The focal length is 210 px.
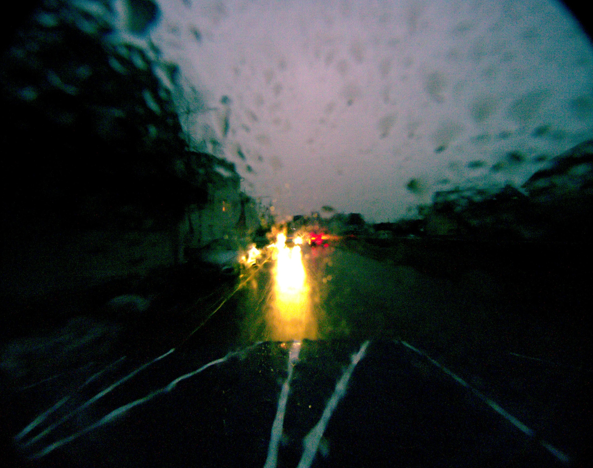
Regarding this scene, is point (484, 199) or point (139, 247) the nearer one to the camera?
point (139, 247)

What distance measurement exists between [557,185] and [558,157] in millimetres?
2737

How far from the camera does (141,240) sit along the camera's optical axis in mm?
7751

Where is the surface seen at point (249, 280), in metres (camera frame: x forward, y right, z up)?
(7.86, -1.82, -1.66)

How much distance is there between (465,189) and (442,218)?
10.6 meters

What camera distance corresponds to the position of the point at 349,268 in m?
9.63

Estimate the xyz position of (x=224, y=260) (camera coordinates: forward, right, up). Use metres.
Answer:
(6.96, -2.44, -0.80)

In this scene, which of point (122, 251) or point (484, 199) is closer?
point (122, 251)

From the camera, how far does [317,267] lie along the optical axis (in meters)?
10.3

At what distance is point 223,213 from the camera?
67.1 feet

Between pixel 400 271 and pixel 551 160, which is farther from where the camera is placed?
pixel 551 160

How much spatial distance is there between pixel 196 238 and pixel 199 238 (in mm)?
280

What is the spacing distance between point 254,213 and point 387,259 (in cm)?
2655

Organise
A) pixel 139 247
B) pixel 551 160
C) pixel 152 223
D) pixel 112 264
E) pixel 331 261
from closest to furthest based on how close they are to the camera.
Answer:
pixel 112 264, pixel 139 247, pixel 152 223, pixel 331 261, pixel 551 160

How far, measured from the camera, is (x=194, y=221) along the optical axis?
16.2 metres

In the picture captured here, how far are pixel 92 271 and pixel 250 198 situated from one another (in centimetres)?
2592

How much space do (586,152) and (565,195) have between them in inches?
166

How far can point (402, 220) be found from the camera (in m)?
33.1

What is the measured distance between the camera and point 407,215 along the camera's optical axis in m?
32.7

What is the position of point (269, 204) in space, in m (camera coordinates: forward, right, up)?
(30.49, -4.07, 4.70)

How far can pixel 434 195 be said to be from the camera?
155ft

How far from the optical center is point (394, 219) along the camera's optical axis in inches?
1317

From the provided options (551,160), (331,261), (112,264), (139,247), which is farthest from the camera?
(551,160)
